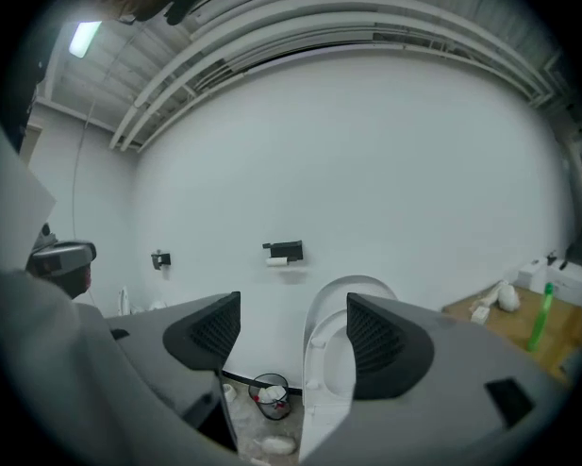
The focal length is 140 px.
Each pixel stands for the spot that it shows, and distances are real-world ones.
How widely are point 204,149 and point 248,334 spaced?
1.45 meters

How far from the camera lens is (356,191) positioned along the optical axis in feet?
2.19

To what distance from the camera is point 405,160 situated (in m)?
0.60

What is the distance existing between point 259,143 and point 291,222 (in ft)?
1.88

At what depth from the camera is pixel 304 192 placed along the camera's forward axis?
29.04 inches

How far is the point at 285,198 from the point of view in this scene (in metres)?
0.77

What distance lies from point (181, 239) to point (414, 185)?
64.14 inches

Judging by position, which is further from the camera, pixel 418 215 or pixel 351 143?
pixel 351 143

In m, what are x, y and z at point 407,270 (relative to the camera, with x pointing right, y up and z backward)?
(0.576, -0.190, -0.579)

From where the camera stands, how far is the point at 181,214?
3.319 feet

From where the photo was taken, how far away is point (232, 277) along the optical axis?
837 millimetres

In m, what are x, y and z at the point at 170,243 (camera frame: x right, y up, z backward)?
(-1.082, -0.103, -1.052)

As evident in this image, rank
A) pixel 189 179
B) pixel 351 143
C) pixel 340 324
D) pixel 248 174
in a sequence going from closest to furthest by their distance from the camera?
pixel 340 324, pixel 351 143, pixel 248 174, pixel 189 179

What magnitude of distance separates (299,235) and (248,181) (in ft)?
1.53

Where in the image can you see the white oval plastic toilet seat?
[314, 368]

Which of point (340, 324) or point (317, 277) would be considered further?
point (317, 277)

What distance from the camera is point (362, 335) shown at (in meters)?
0.07

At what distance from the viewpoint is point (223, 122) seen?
3.093ft
